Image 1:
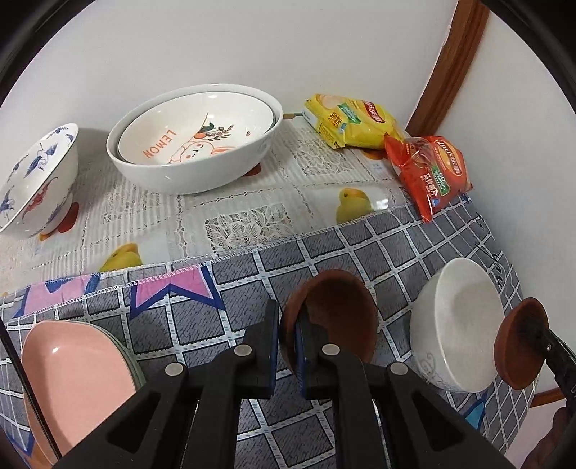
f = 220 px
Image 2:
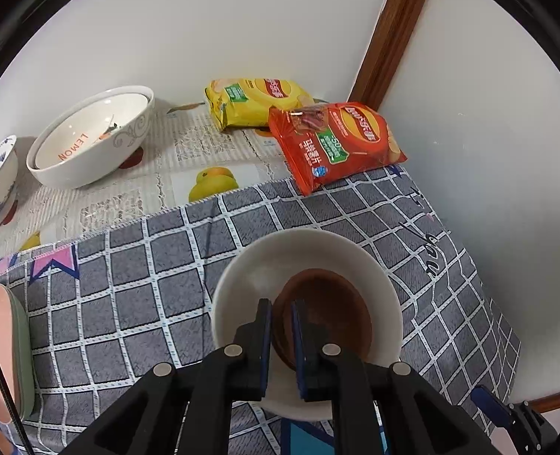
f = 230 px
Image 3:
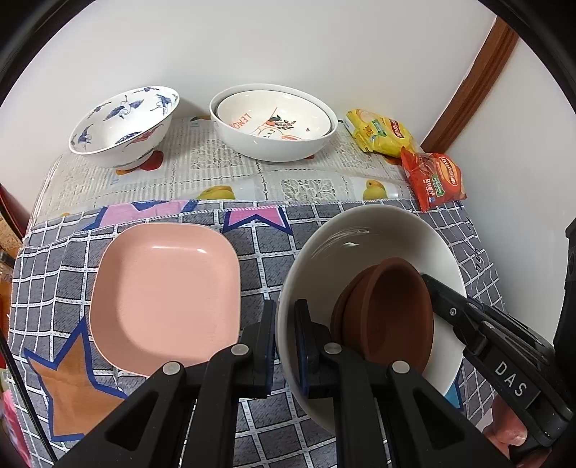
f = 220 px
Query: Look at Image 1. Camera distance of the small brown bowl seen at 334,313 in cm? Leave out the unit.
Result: 13.2
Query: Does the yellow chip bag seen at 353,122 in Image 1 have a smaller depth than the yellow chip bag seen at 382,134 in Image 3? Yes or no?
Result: yes
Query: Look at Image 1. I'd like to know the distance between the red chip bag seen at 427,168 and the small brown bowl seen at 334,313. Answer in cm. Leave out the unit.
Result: 22.6
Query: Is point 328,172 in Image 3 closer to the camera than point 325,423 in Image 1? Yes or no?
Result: no
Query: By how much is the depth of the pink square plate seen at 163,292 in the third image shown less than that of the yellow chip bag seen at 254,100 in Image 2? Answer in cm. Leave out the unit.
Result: 9.5
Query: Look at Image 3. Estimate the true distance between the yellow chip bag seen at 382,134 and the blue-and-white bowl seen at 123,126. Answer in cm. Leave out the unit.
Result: 47.1
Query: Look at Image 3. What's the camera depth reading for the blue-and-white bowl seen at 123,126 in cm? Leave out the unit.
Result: 25.9
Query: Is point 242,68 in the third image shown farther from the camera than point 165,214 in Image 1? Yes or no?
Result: yes
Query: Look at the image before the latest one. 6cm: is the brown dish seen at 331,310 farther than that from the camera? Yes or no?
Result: yes
